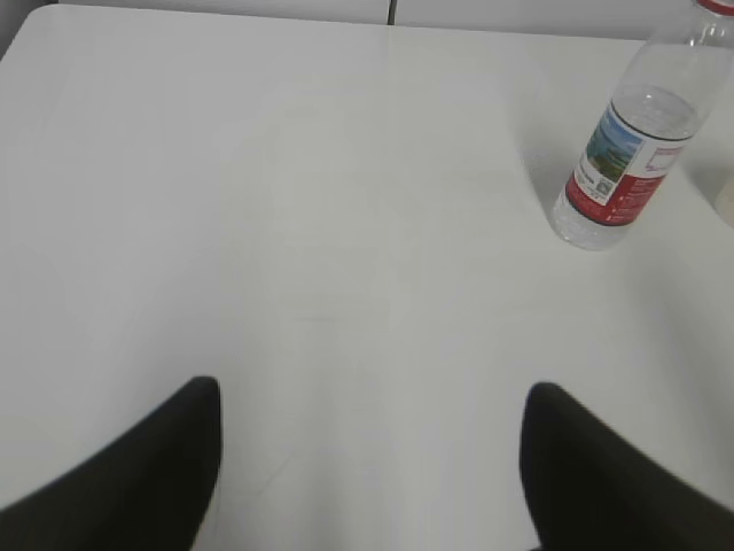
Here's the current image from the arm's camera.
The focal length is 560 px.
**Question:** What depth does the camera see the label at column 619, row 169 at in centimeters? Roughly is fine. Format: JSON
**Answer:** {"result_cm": 40}

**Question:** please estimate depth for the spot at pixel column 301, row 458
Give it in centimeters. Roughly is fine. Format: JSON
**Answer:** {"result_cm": 34}

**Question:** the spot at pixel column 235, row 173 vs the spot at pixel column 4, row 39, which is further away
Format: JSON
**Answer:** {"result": "spot at pixel column 4, row 39"}

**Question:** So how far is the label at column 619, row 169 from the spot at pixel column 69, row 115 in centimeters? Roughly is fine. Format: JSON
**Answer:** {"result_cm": 48}

